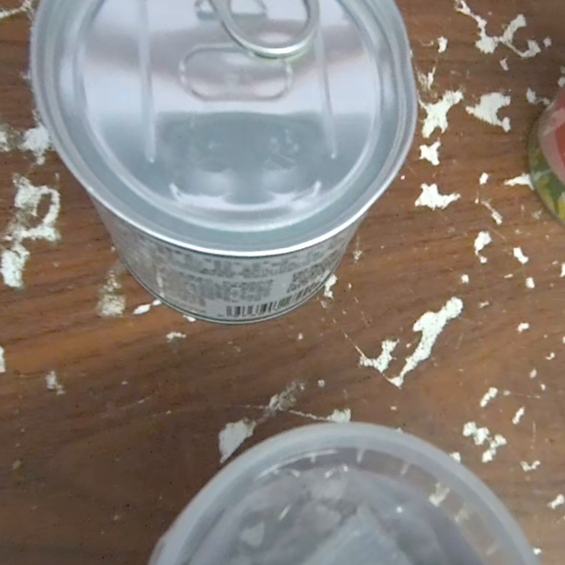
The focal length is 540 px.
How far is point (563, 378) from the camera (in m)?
0.178
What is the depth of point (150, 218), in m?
0.100
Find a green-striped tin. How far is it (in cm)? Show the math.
Location: (223, 95)
Opposite edges: (81, 185), (393, 0)
Size in pixels = sqrt((393 - 81)^2 + (185 - 0)^2) = 363 px
Actual size ≈ 7.6 cm
Distance = focal length * actual size / size in pixels = 540 * 7.6 / 363 = 11.3 cm
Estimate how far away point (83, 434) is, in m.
0.145
